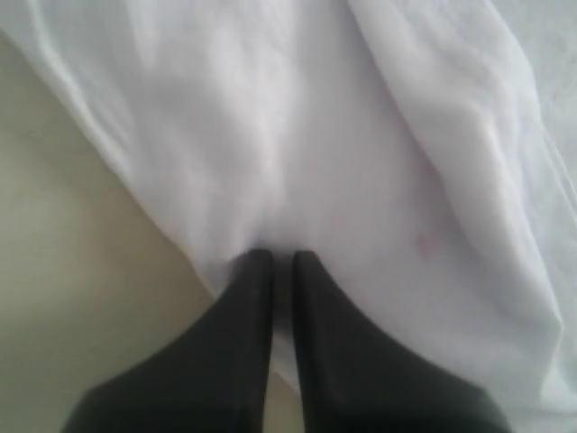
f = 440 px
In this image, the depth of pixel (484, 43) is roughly 123 mm.
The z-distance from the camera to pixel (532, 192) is 139 mm.
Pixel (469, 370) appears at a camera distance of 138 mm.
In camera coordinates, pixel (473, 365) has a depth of 139 mm.
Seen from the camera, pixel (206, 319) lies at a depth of 84 mm.
